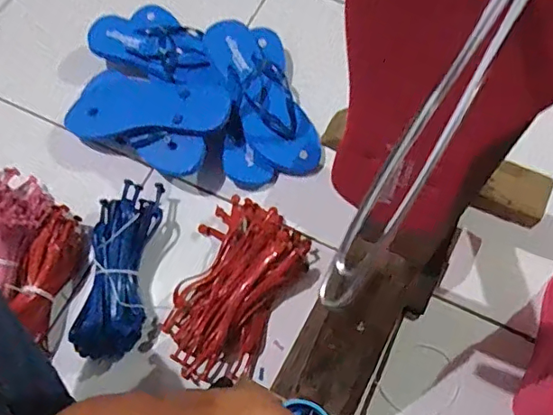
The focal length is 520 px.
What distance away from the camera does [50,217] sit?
0.660 meters

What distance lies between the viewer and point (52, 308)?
2.193ft

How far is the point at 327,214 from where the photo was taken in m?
0.724

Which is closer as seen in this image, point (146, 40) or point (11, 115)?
point (146, 40)

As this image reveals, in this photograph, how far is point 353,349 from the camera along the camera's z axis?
1.688 feet

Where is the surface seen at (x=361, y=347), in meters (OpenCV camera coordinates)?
(0.084, 0.139, 0.512)

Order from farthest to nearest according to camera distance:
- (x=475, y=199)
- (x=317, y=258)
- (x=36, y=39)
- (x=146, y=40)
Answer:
(x=36, y=39) > (x=146, y=40) > (x=317, y=258) > (x=475, y=199)

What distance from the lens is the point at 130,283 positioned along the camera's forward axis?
64.1 centimetres

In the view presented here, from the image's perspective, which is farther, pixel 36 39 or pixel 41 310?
pixel 36 39

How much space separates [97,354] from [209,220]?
0.217 meters

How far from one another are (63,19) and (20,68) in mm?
128

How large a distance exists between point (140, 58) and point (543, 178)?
0.568m

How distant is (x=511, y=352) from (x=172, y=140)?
0.505 meters

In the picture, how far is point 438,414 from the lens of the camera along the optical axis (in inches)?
24.11

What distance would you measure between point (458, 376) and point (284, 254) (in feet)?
0.839

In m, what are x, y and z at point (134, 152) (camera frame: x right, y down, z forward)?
(-0.194, -0.076, 0.711)

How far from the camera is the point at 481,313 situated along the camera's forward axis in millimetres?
656

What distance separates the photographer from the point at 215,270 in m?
0.668

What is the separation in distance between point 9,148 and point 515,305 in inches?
36.57

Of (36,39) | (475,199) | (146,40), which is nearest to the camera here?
(475,199)

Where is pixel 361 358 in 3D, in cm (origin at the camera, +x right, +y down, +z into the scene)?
(8.4, 14.9, 51.1)

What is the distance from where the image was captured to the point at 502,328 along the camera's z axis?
0.647 metres
